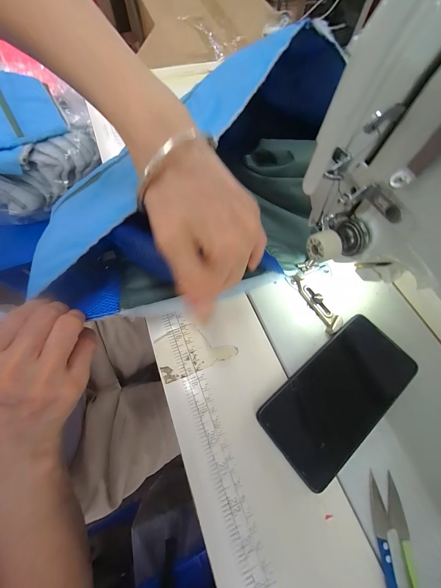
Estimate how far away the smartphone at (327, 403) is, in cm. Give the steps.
Edge pixels: (392, 340), (286, 459)
Actual size across the line of sight ≈ 15.9 cm
Apparent size = sqrt((392 - 286)^2 + (459 - 340)^2) = 159 px
Focal length ≈ 210 px
Distance = focal length * actual size / apparent size = 210 * 15.9 / 159 = 21.0 cm
